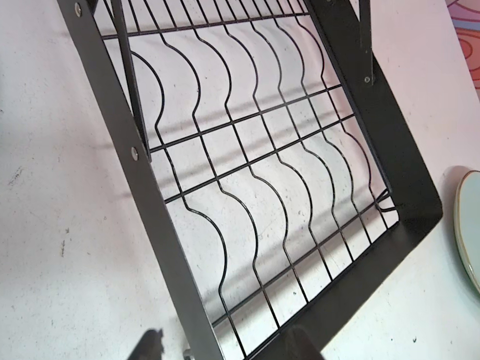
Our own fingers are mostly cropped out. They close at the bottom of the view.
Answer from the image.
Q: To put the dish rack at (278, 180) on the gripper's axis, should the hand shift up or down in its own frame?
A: Down.
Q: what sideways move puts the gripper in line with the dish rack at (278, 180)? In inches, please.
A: 2.2 inches right.
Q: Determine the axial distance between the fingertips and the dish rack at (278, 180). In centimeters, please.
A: 21.3 centimeters.
